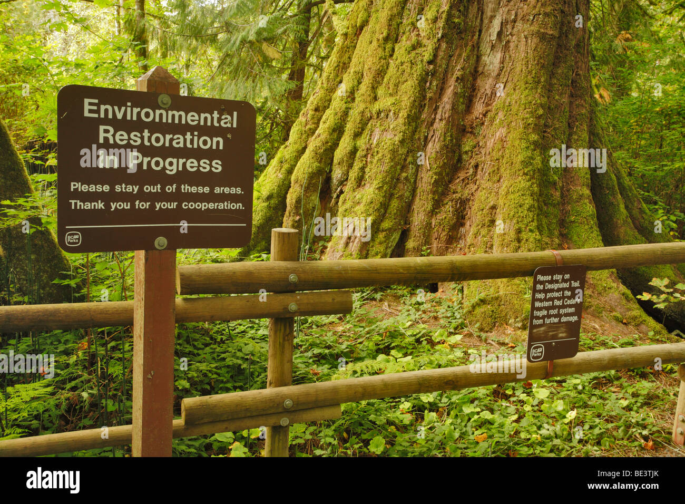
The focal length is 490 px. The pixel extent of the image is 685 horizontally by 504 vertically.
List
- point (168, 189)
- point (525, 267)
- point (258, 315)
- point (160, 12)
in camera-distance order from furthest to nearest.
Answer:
point (160, 12) > point (525, 267) > point (258, 315) > point (168, 189)

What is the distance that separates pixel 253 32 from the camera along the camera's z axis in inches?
335

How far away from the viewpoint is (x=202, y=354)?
4.34 m

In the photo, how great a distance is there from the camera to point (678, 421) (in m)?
3.77

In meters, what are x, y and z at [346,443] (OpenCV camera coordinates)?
(0.03, 1.37, 3.53)

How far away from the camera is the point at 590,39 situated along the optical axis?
34.5ft

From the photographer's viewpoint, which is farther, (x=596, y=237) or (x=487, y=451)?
(x=596, y=237)

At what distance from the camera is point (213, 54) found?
14.2 metres

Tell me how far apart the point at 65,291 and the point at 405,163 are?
3.91m

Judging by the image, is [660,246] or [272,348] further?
[660,246]

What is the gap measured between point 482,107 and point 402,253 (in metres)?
1.99

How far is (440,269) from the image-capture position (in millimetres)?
3117

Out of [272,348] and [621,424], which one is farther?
[621,424]

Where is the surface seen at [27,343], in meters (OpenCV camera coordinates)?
(-2.62, 0.76, 4.12)

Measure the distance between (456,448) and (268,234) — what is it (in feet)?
13.5

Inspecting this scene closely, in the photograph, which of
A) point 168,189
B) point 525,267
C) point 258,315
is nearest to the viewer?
point 168,189

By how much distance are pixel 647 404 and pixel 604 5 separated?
9275 millimetres

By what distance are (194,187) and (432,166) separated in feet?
14.0

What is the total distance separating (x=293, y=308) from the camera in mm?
2789

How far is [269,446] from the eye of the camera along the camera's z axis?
2891 millimetres

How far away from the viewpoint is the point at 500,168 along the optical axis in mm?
5523

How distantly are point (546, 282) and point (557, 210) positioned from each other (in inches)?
101

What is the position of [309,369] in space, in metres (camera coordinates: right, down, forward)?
(-0.28, 1.00, 4.21)
